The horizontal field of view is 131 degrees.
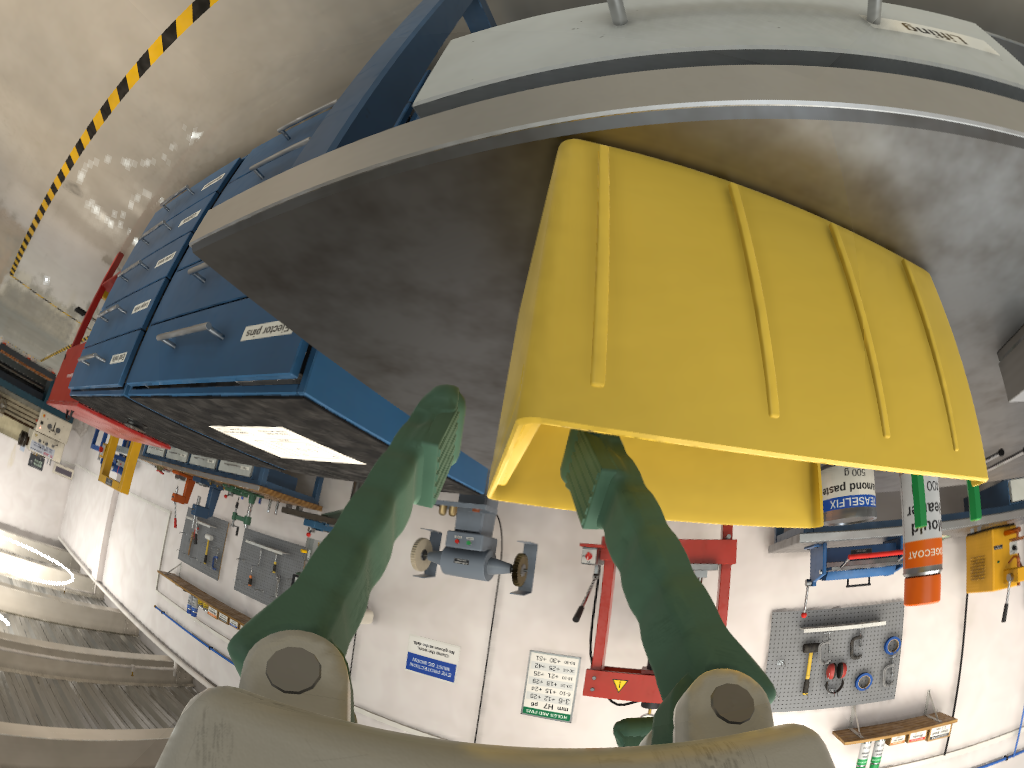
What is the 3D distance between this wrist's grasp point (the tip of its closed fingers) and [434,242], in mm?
128

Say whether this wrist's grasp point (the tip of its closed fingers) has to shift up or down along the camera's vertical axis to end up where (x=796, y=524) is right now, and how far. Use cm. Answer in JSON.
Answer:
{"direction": "down", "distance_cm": 7.7}

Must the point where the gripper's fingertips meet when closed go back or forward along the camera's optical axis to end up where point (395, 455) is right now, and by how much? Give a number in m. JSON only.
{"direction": "back", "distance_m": 0.048}

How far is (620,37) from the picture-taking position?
0.691ft

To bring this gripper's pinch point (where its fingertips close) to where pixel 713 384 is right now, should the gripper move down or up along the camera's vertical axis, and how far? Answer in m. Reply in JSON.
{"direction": "up", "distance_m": 0.020}

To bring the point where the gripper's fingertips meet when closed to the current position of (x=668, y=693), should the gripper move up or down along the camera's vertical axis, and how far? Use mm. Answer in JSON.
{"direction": "down", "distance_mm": 49}

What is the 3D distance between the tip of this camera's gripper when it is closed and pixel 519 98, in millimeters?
154

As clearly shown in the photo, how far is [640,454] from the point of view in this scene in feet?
0.874

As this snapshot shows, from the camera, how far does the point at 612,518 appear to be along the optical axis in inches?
5.25

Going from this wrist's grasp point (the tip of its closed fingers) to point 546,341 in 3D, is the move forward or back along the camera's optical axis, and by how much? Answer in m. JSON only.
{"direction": "back", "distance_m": 0.053}

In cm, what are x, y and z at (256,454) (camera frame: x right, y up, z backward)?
(-64.7, -17.9, -100.4)

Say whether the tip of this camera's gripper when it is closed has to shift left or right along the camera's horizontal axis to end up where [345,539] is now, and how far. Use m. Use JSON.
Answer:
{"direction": "left", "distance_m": 0.038}

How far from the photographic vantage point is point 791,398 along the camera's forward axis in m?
0.125

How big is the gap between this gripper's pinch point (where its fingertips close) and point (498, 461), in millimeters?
12

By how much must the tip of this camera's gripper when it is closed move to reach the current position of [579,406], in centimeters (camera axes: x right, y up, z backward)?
(1.6, 1.5, 6.0)

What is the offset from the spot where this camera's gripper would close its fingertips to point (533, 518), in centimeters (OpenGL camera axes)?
(13.7, -84.6, -263.0)

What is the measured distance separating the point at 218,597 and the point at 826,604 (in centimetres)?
497.8

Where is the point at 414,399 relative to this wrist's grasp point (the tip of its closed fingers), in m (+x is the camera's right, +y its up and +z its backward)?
(-0.108, 0.003, -0.312)

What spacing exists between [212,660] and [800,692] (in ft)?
15.937

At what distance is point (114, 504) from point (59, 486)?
3241 mm
